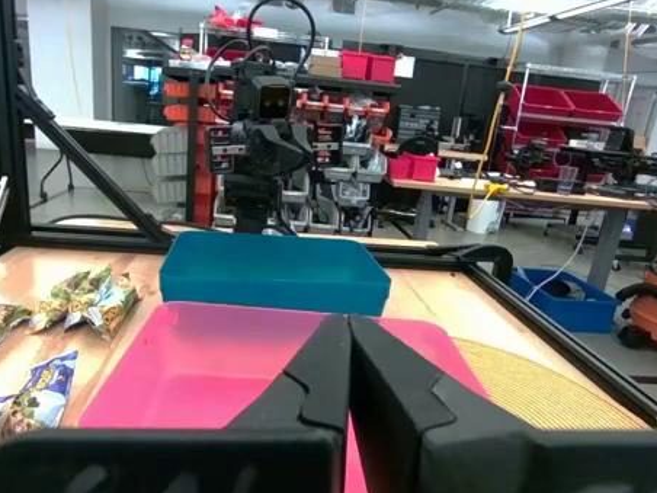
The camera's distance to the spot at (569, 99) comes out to 3.6 m.
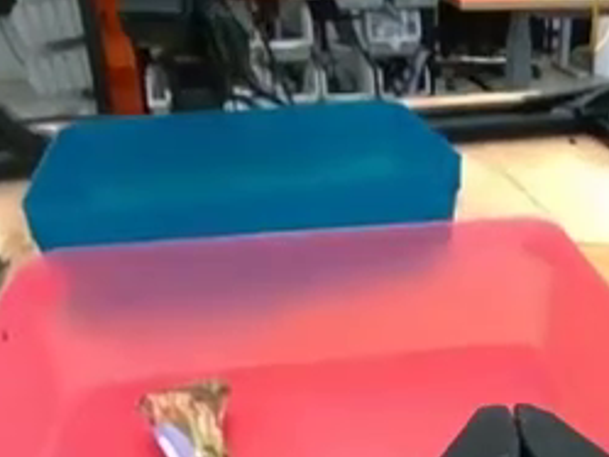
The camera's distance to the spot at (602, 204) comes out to 0.6 m.
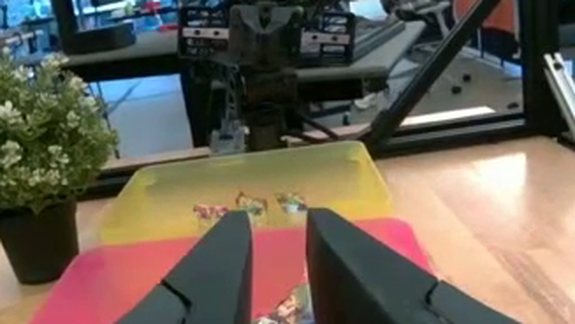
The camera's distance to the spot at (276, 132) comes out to 0.8 m.
